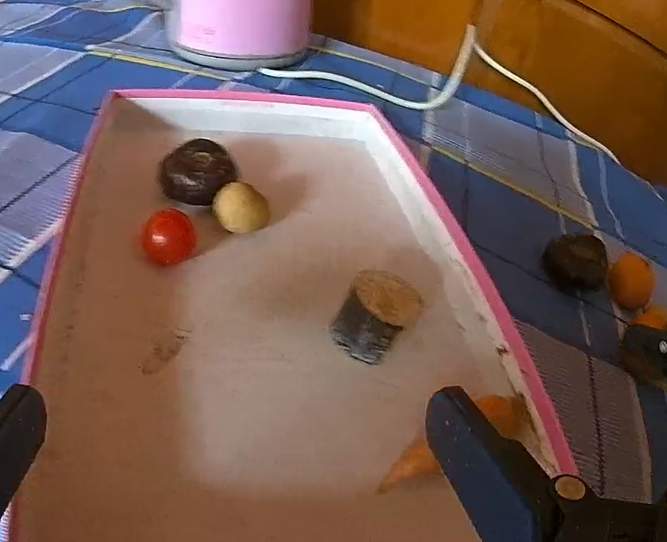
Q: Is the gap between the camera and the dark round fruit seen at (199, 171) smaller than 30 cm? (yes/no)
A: yes
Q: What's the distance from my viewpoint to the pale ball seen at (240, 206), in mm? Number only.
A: 215
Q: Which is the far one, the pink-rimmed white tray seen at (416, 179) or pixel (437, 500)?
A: pink-rimmed white tray seen at (416, 179)
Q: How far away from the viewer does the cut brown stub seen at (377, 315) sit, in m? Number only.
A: 0.179
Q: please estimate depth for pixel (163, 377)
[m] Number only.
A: 0.163
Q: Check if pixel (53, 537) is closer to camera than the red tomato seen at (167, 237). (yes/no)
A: yes
